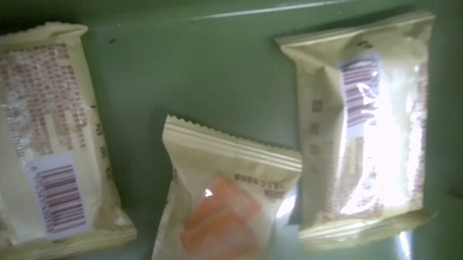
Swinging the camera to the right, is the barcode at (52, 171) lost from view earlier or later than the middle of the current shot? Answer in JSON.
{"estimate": "earlier"}

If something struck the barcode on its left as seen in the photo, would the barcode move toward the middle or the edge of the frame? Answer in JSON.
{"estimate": "the middle"}

